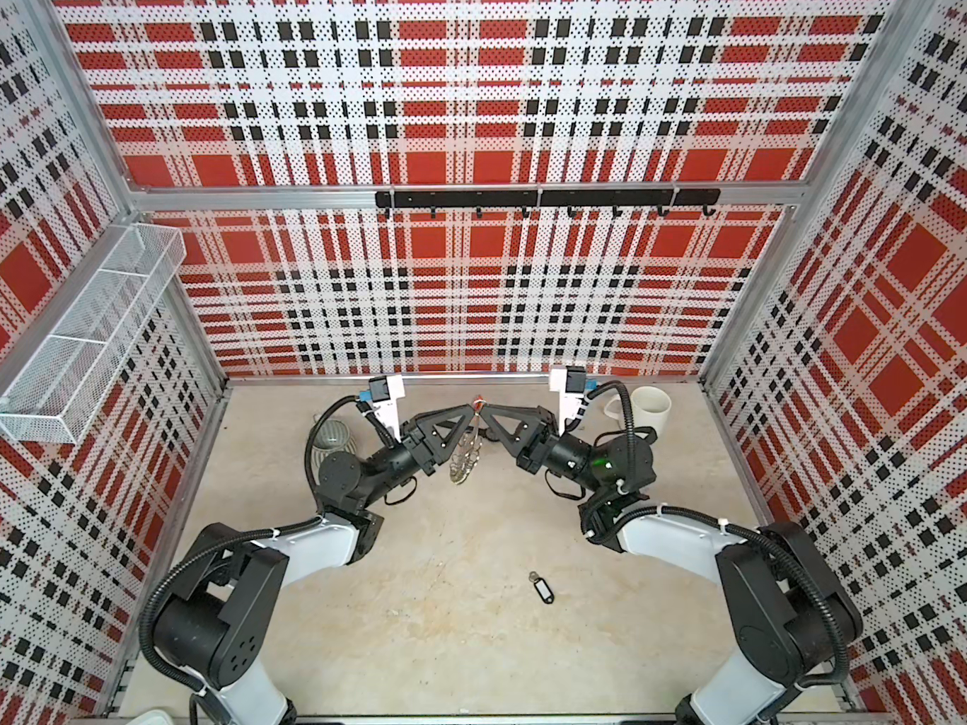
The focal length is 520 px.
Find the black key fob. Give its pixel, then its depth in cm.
(540, 584), 90.9 cm
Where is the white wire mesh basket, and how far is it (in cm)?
(137, 274), 82.2 cm
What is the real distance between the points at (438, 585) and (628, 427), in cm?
49.1
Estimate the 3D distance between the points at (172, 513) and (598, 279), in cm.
101.6
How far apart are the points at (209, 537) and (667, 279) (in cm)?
100.1
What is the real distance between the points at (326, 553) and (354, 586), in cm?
31.3
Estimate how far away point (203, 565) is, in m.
0.494
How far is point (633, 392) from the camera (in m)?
1.098
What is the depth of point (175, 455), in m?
1.117
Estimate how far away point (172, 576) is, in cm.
46.1
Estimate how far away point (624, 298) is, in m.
1.140
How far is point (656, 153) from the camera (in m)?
0.886
